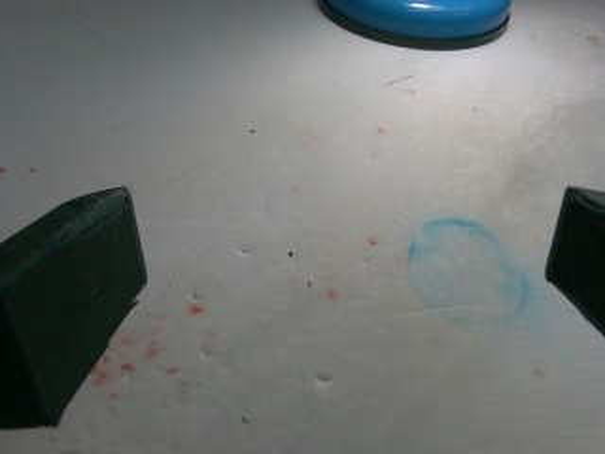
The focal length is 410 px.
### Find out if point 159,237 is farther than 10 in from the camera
No.

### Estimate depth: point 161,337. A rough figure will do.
Looks like 13 cm.

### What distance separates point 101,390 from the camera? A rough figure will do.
About 12 cm.

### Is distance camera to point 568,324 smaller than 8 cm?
No.

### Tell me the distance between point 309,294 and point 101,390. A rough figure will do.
Estimated: 7 cm.

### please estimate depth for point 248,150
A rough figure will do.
19 cm or so.

